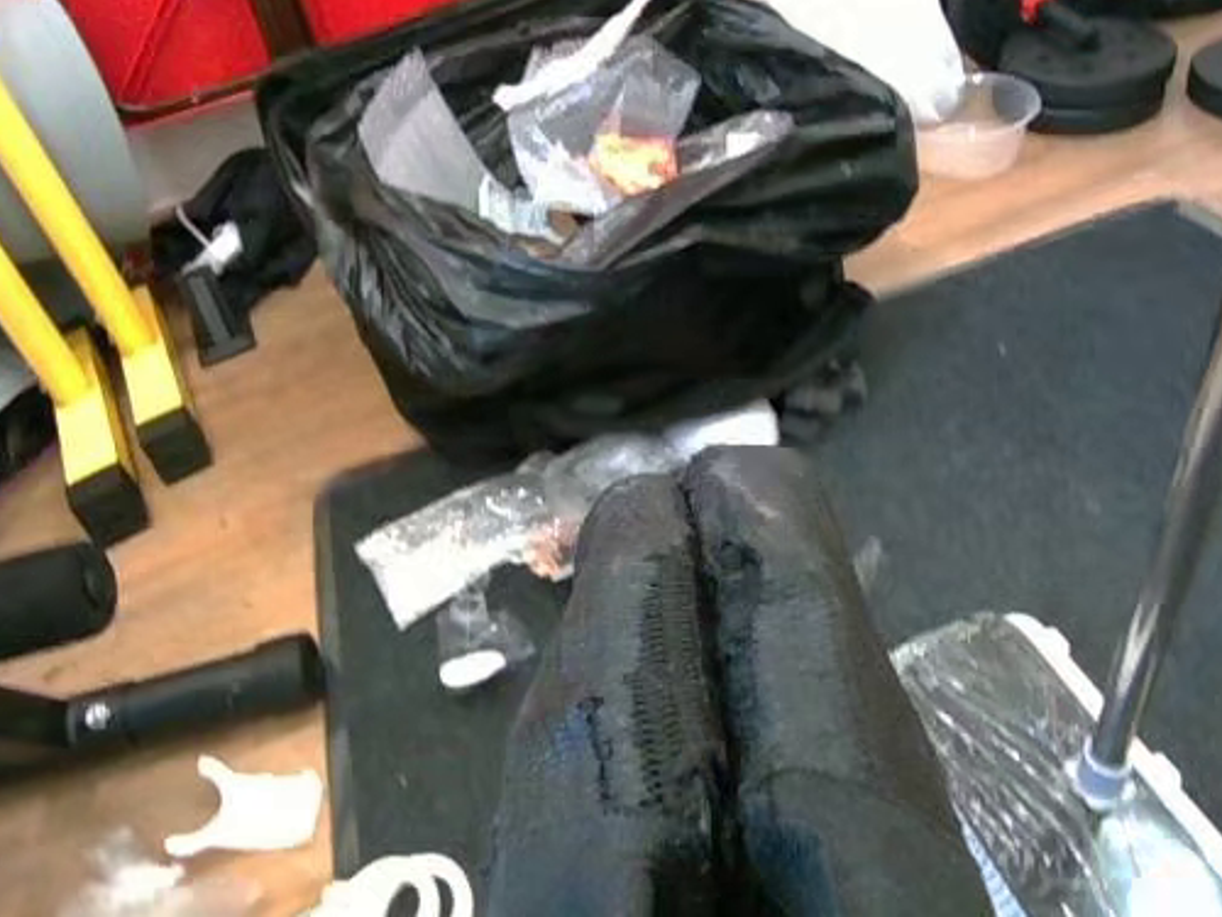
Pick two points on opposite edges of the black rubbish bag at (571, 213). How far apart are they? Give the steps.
Actual size ≈ 48.2 cm
Edge pixels: (346, 298), (896, 93)
Size in pixels = √((896 − 346)² + (298 − 93)²) = 587 px
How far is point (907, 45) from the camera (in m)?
1.223
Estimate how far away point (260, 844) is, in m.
0.644
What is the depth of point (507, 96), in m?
0.912
